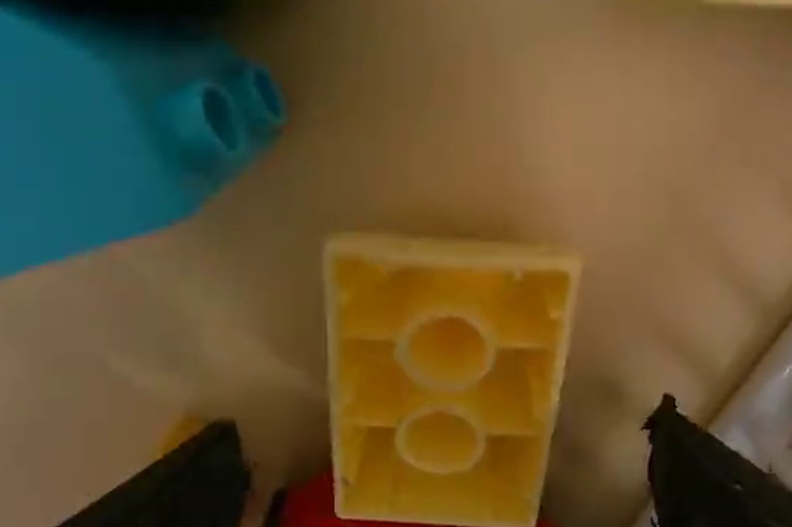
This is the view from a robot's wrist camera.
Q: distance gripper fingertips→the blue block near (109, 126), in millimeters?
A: 69 millimeters away.
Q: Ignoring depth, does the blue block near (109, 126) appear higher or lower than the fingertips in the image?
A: The blue block near (109, 126) is higher in the image.
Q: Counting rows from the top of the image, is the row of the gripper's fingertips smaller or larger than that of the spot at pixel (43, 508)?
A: The row number is smaller for the gripper's fingertips.
